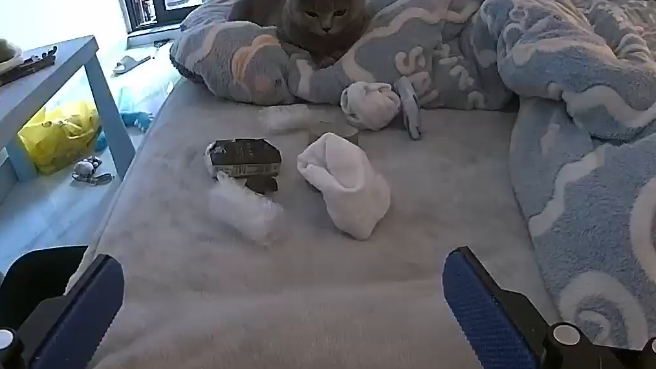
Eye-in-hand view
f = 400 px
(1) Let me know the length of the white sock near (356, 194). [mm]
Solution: 87 mm
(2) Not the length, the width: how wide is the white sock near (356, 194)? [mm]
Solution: 46 mm
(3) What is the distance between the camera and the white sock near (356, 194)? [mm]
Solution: 301 mm
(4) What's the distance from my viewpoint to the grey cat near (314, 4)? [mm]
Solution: 493 mm
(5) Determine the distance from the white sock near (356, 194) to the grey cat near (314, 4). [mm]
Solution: 289 mm
